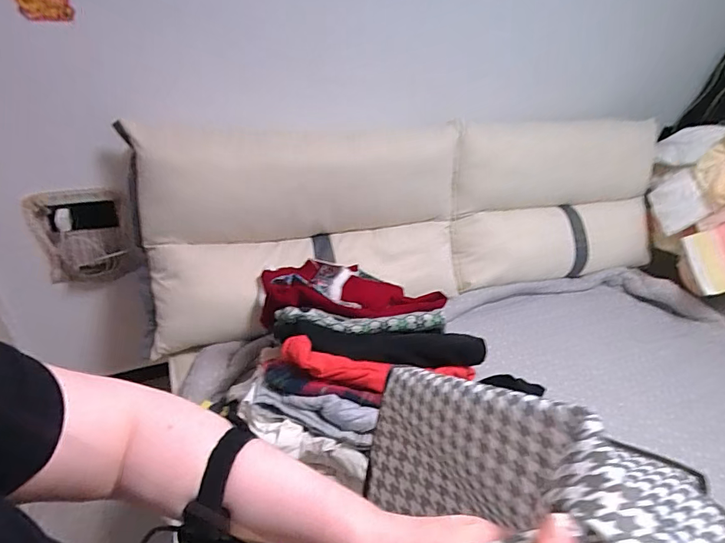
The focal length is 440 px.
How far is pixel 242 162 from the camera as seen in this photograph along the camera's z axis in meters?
1.130

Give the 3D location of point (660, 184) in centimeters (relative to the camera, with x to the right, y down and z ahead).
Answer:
(112.9, -33.0, 166.0)

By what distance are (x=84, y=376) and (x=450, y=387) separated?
32.9 cm

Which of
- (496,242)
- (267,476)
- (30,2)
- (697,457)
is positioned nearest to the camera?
(267,476)

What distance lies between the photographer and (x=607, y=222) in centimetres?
166.1

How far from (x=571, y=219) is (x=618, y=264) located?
0.282 meters

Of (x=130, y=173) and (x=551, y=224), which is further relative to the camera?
(x=551, y=224)

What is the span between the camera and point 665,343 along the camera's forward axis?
145.0cm

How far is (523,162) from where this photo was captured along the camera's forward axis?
4.827 feet

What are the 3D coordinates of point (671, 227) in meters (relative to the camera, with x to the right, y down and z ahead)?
(1.147, -0.163, 1.628)

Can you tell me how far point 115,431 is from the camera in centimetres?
33.1

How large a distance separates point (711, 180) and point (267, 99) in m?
1.492

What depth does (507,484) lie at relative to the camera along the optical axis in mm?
380

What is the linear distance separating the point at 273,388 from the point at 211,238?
0.571 meters

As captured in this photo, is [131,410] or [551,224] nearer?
[131,410]

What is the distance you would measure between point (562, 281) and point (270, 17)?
1383 mm

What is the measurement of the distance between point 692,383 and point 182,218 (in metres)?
1.576

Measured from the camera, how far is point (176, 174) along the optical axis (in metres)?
1.144

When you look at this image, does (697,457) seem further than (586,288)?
No

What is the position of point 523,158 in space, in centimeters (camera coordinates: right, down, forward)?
(54.0, -38.0, 146.7)

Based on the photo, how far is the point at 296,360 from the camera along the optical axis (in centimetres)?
79.3

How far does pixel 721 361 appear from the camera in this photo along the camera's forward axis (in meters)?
1.388

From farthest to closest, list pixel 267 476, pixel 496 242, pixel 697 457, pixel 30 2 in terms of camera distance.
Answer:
pixel 496 242
pixel 697 457
pixel 30 2
pixel 267 476
